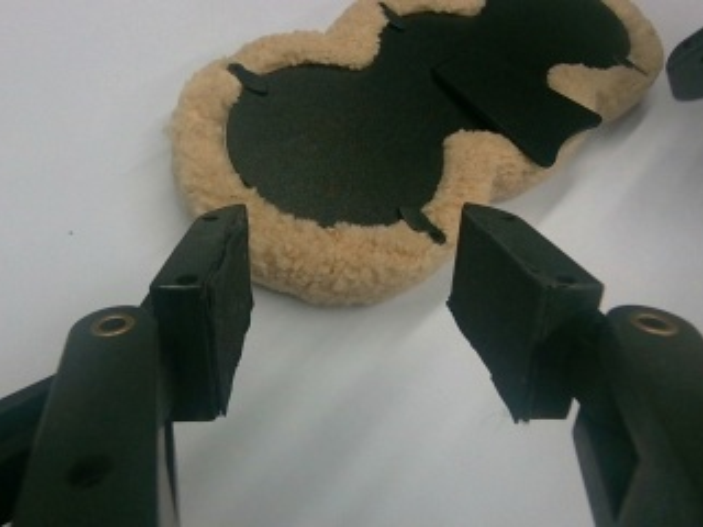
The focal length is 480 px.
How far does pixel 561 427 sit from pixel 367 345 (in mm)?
77

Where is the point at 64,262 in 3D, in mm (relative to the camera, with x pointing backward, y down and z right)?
(-169, 0, -106)

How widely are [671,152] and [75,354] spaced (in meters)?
0.316

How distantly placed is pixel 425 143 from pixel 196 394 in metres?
0.153

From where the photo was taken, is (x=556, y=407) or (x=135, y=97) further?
(x=135, y=97)

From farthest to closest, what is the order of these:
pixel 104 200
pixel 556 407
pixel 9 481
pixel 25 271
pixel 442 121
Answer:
pixel 442 121 → pixel 104 200 → pixel 25 271 → pixel 556 407 → pixel 9 481

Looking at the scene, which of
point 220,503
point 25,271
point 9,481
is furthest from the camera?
point 25,271

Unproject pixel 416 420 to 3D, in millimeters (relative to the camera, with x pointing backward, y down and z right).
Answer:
(-170, 55, 23)

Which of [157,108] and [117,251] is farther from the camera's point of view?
[157,108]

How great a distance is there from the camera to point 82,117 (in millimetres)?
204

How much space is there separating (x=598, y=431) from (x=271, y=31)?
0.254 m

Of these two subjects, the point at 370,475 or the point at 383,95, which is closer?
the point at 370,475

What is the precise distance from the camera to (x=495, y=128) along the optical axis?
0.701 ft

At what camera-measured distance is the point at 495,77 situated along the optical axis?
0.232 meters

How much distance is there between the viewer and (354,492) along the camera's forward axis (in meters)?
0.153

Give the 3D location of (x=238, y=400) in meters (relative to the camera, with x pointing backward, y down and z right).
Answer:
(-0.159, 0.047, -0.038)

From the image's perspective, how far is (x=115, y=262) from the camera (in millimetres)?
174

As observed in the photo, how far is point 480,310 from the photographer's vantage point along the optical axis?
0.098 meters

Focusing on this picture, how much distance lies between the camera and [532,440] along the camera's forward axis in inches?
6.91

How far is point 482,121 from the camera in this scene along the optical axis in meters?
0.216

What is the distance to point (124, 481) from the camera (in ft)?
0.160

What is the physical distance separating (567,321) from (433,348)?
4.19 inches

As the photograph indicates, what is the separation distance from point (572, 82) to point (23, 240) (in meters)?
0.256
